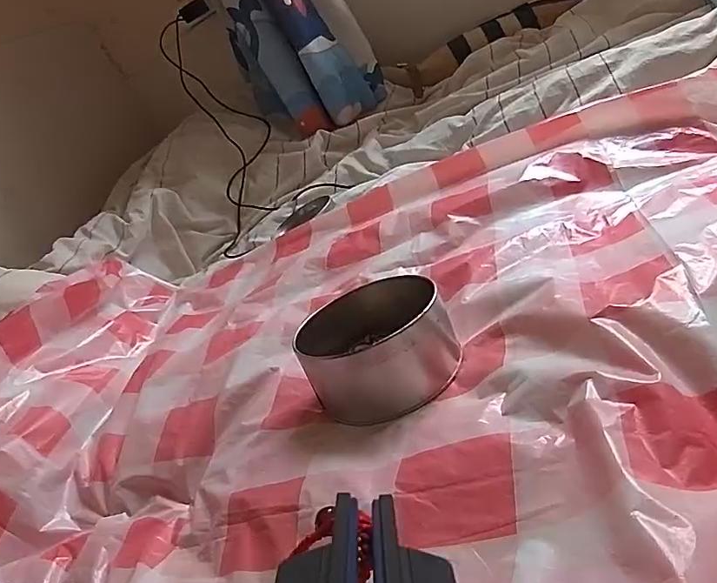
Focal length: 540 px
Where along the depth axis is point (555, 409), counting from the camera?
=> Approximately 9.2 inches.
Where along the depth axis is point (20, 540), counting from the camera?
=> Approximately 14.1 inches.
Where along the depth axis is point (676, 485), counting from the camera?
=> Approximately 6.5 inches.
Where along the depth axis is point (478, 398), counting from the camera?
=> Approximately 11.0 inches.
Where along the depth axis is point (522, 461), counting from the camera?
=> Approximately 8.7 inches.
Where along the depth axis is point (687, 380), counting from the camera?
=> Approximately 8.0 inches.
